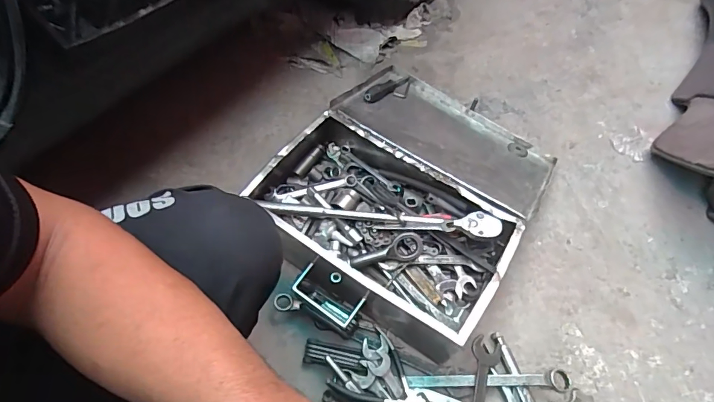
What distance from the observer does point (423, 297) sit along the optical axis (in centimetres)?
66.7

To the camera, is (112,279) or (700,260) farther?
(700,260)

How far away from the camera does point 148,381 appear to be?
0.827 feet

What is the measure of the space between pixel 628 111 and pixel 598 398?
2.140 ft

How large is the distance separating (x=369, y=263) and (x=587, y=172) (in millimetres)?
533

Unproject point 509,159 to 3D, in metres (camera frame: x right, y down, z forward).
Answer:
(0.301, -0.082, 0.847)

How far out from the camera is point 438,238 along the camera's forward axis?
0.714m

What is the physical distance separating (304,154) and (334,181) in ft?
0.354

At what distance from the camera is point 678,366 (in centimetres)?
67.8

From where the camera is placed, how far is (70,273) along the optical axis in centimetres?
26.7

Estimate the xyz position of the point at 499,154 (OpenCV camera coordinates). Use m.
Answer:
(0.281, -0.091, 0.849)

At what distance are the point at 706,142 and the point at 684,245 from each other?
7.64 inches

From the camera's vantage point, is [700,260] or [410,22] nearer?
[700,260]

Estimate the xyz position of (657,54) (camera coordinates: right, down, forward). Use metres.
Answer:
(0.798, -0.390, 1.138)

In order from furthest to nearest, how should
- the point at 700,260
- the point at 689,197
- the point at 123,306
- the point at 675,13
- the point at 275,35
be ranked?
1. the point at 675,13
2. the point at 275,35
3. the point at 689,197
4. the point at 700,260
5. the point at 123,306

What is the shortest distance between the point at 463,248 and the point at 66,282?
1.890 feet

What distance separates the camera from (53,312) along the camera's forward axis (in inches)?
10.61

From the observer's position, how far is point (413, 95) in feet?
3.076

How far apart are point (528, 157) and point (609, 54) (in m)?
0.492

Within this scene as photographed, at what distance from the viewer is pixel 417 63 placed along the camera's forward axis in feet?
3.394

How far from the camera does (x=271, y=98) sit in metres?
0.961

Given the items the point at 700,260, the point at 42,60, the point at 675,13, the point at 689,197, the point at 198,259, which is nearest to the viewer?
the point at 198,259

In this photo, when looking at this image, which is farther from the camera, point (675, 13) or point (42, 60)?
point (675, 13)
